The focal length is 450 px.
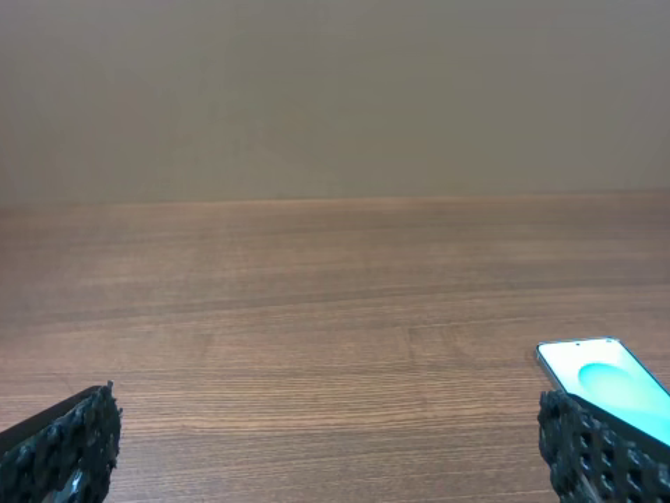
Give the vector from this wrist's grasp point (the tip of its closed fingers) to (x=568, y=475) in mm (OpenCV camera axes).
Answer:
(47, 11, -7)

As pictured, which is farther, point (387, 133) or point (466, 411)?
point (387, 133)

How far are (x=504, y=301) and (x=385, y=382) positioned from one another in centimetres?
15.5

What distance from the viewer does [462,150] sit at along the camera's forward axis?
0.608 metres

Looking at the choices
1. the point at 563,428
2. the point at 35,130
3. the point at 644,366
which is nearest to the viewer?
the point at 563,428

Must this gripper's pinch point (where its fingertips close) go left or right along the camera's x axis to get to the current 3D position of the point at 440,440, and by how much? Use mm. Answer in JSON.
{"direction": "right", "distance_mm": 68}

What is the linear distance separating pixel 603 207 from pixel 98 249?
0.635m

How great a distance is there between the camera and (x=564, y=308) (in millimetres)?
407

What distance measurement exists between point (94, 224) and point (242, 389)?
36.6 cm

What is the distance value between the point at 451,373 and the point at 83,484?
29.5 cm

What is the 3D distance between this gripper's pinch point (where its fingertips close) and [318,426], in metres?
0.222

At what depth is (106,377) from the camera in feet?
1.126

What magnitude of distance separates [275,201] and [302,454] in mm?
399

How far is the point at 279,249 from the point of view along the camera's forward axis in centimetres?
51.1

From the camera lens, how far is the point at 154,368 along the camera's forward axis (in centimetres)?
35.1

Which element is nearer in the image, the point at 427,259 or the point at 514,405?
the point at 514,405

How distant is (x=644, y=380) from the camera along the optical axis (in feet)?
1.048

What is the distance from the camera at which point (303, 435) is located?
0.296 metres

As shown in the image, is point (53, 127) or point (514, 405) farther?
point (53, 127)

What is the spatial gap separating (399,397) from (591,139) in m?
0.487

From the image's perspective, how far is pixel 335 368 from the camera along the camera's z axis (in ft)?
1.140

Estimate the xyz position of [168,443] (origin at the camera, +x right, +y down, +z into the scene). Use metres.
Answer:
(-0.108, 0.124, 0.291)

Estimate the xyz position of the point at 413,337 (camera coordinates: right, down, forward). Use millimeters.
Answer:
(66, 71, 376)

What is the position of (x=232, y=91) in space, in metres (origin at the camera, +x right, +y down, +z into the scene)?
(-0.126, -0.197, 0.558)

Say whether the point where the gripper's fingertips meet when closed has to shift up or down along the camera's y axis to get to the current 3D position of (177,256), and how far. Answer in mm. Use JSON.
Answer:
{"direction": "up", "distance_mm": 29}

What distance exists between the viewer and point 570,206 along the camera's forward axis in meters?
0.600

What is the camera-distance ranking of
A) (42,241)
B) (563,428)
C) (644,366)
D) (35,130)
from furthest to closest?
1. (35,130)
2. (42,241)
3. (644,366)
4. (563,428)
